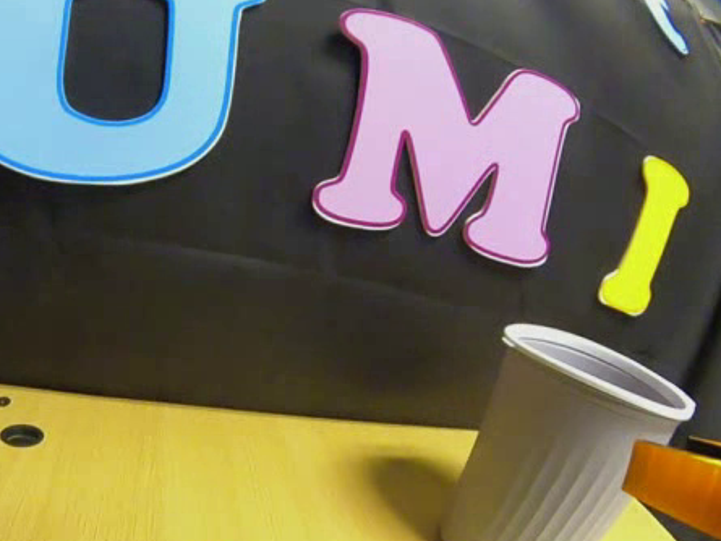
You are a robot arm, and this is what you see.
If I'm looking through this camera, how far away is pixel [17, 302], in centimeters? about 52.0 centimeters
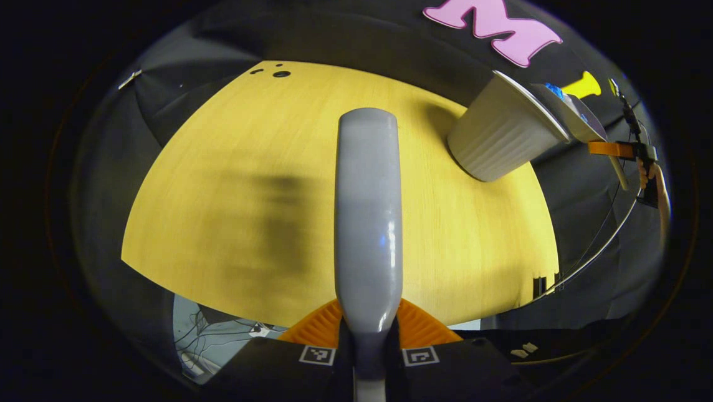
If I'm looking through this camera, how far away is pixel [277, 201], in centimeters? about 28.0 centimeters
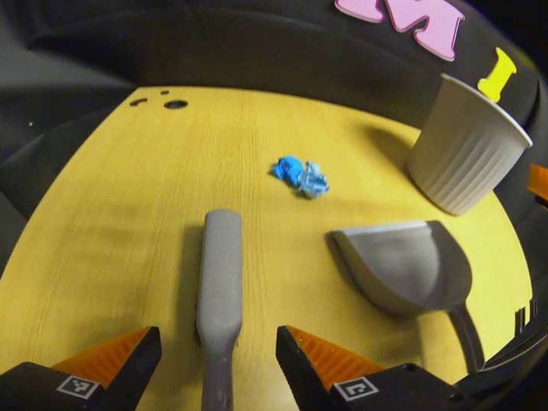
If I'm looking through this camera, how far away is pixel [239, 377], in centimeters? about 16.3 centimeters
